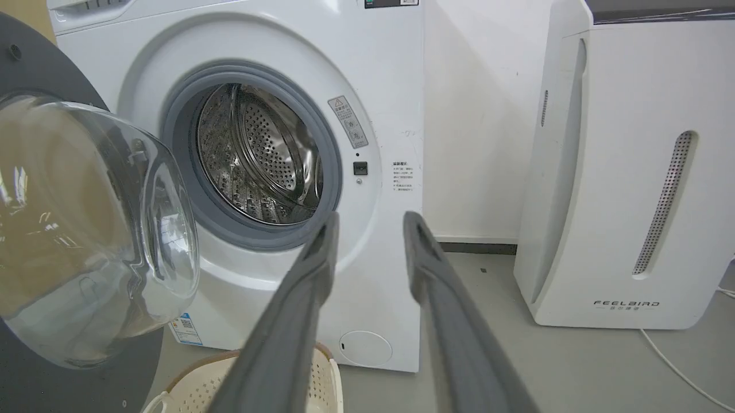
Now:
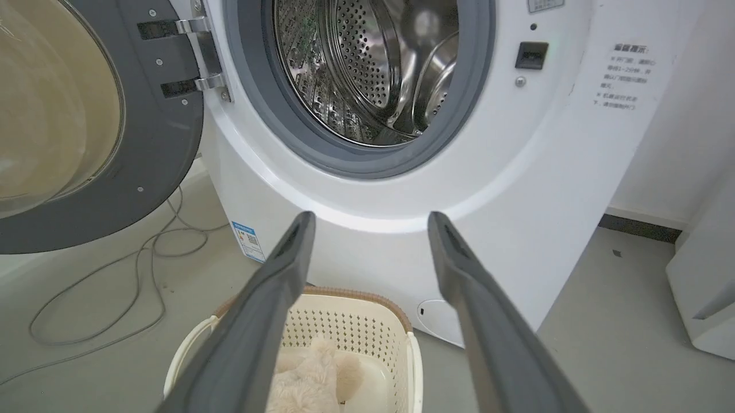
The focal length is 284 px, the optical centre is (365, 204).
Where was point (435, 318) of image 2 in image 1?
[355, 347]
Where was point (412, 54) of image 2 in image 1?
[308, 151]
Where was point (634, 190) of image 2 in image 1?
[481, 223]
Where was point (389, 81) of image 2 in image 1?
[293, 170]
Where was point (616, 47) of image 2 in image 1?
[394, 163]
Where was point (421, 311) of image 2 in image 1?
[342, 345]
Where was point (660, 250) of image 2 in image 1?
[511, 261]
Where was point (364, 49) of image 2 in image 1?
[271, 148]
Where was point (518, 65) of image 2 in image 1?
[355, 173]
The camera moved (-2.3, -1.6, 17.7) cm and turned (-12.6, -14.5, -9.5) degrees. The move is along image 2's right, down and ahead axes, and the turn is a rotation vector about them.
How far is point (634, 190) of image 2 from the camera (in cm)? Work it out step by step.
In image 1: (481, 223)
Lens distortion: too large to triangulate
Estimated depth ≈ 66.6 cm
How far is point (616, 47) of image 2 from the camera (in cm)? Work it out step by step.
In image 1: (394, 163)
Lens distortion: too large to triangulate
Estimated depth ≈ 19.8 cm
